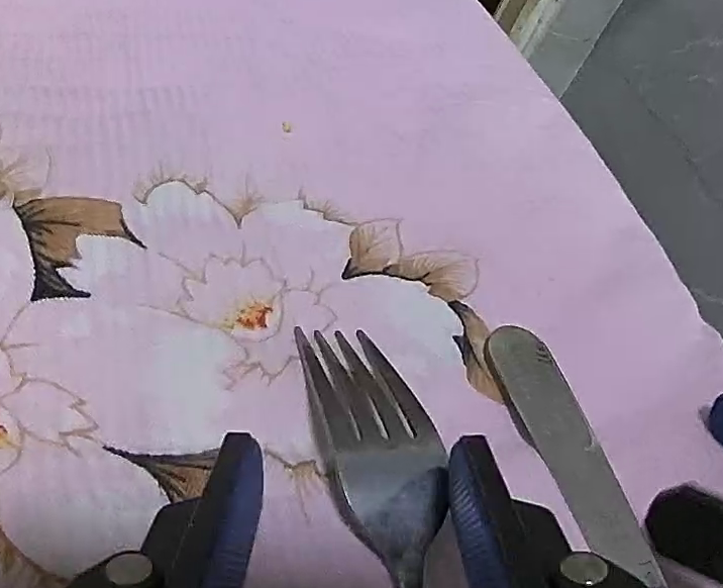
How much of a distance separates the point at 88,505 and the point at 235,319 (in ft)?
0.20

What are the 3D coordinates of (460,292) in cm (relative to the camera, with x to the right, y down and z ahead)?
(3.0, 0.0, 18.8)

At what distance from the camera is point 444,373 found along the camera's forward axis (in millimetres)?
166

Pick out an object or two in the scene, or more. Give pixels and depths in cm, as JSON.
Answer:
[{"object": "table knife", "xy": [567, 450], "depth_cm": 16.0}, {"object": "pink flowered tablecloth", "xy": [164, 45], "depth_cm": 21.1}, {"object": "steel fork", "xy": [381, 470], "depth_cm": 13.5}]

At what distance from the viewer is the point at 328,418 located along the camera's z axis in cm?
14.2

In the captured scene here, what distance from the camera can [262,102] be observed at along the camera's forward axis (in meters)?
0.21

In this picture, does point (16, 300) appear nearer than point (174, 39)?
Yes

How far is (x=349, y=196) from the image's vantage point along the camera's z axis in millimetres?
197

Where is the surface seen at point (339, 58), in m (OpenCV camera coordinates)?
(-0.009, -0.098, 0.247)

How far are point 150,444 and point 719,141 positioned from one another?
0.76m

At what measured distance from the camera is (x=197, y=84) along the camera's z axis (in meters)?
0.20

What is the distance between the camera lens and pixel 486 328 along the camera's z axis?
182mm

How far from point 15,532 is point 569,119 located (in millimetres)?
290

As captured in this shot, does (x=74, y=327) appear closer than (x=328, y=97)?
Yes

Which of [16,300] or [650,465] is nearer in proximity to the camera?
[16,300]

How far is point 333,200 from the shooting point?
0.19 meters

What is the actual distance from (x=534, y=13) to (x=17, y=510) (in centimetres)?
87.1

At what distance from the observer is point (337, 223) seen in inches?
7.37
